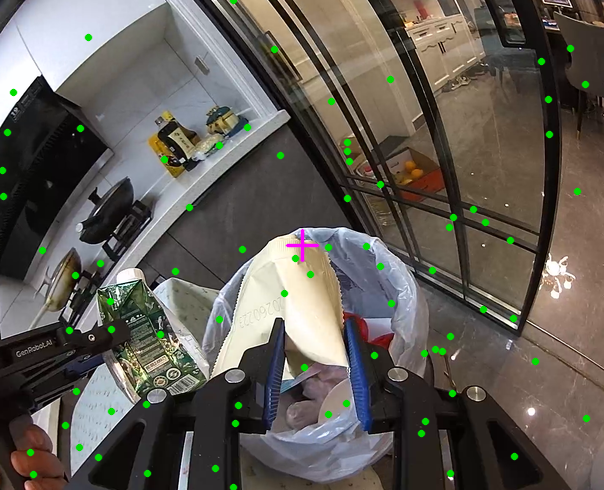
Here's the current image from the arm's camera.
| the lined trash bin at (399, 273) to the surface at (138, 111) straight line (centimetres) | 134.1 |
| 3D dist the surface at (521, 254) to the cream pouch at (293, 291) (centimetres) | 64.5 |
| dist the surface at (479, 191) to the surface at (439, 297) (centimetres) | 57.8 |
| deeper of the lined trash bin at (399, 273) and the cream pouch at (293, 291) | lined trash bin |
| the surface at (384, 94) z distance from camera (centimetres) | 48.5 |
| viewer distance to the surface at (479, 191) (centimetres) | 48.1 |
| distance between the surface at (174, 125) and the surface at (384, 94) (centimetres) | 79.8 |
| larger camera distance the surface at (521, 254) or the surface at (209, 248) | surface at (209, 248) |
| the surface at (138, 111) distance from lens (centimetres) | 96.4 |
